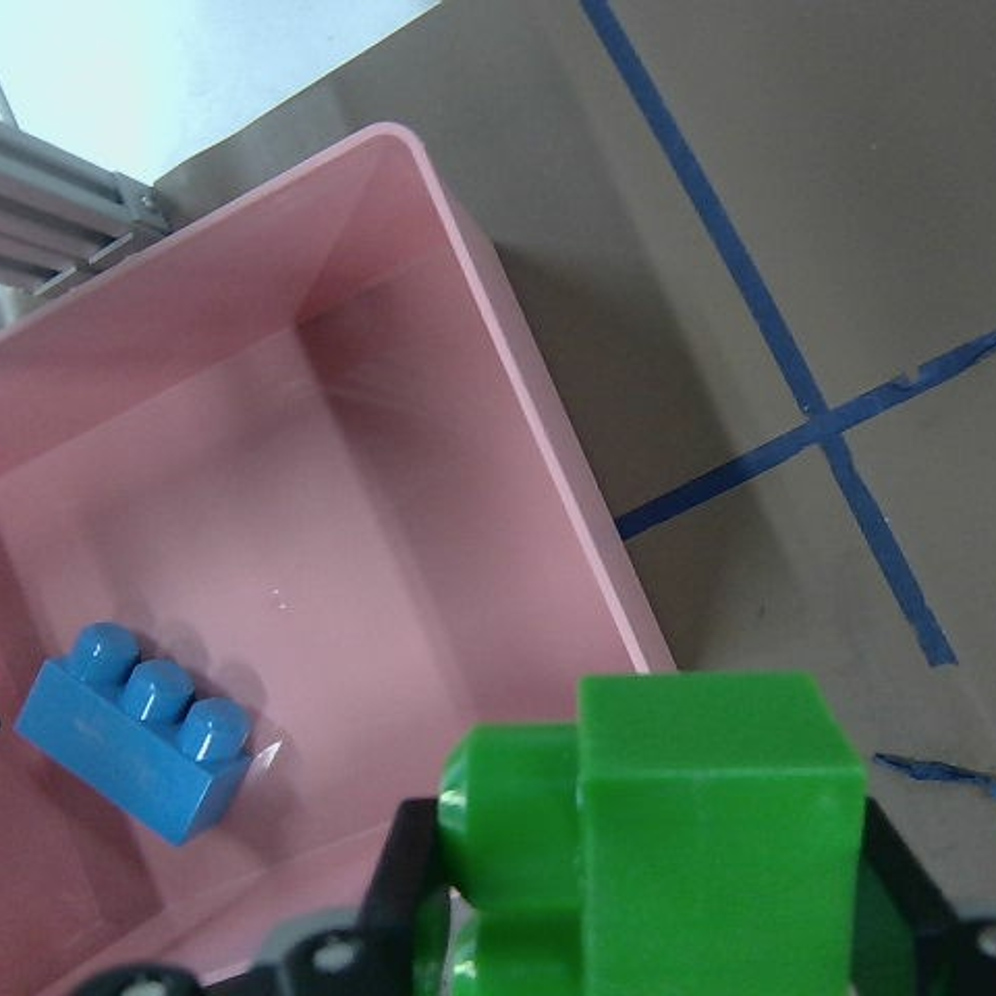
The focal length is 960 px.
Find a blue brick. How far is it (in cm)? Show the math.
Location: (111, 716)
Endpoints: (44, 664), (232, 793)
Size in pixels = √((232 − 44)² + (793 − 664)²) = 228 px
Real size ≈ 10.0 cm
Distance = focal length × real size ÷ size in pixels = 960 × 10.0 ÷ 228 = 42.1 cm
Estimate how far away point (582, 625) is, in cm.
40.5
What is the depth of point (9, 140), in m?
0.360
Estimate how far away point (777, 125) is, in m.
0.386
